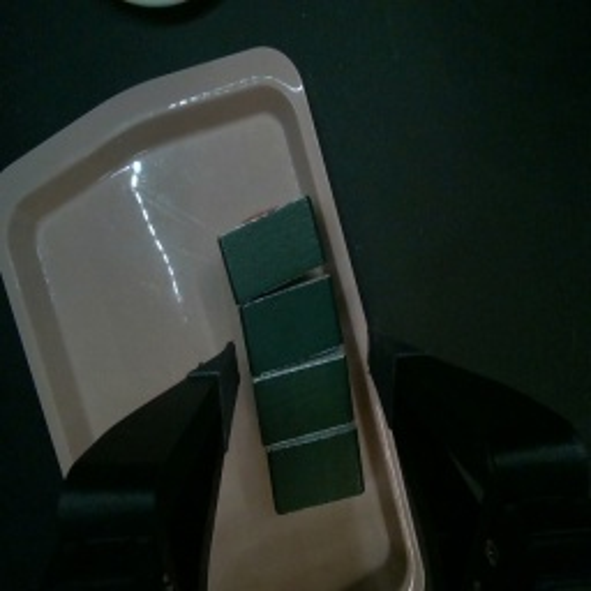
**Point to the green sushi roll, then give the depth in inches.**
not in frame

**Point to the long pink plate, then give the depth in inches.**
(102, 278), 6.7 inches

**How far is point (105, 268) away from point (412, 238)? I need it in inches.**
5.7 inches

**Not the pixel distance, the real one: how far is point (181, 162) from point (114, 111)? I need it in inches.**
1.3 inches

